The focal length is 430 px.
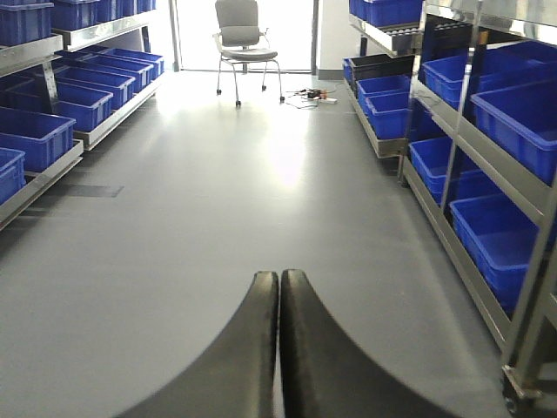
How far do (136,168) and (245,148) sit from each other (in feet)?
2.46

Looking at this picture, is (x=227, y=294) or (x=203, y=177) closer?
(x=227, y=294)

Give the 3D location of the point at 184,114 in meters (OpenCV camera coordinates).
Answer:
(-0.804, -0.687, 3.715)

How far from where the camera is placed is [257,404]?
0.06 meters

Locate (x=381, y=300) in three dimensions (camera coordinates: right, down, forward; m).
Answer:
(0.366, 0.378, 1.526)

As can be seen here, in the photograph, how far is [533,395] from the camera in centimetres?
107.4

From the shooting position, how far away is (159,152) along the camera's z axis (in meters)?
2.88

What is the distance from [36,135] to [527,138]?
2232 mm

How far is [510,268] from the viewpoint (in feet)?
4.05

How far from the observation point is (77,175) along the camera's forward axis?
2524mm

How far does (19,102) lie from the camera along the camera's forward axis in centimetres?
239.3

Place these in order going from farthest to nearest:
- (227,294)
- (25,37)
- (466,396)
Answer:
(25,37)
(227,294)
(466,396)

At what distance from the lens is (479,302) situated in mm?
1361

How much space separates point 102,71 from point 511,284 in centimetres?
302.3

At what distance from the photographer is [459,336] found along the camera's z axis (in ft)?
4.47

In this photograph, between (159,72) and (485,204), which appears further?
(159,72)

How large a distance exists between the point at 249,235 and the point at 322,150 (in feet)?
3.93

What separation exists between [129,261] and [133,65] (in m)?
2.42

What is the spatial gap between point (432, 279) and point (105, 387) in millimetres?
1169

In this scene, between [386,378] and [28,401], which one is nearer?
[386,378]

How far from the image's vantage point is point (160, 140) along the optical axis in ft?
10.20

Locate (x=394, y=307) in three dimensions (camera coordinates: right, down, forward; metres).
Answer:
(0.402, 0.393, 1.488)

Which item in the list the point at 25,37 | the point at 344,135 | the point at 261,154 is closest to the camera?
the point at 25,37
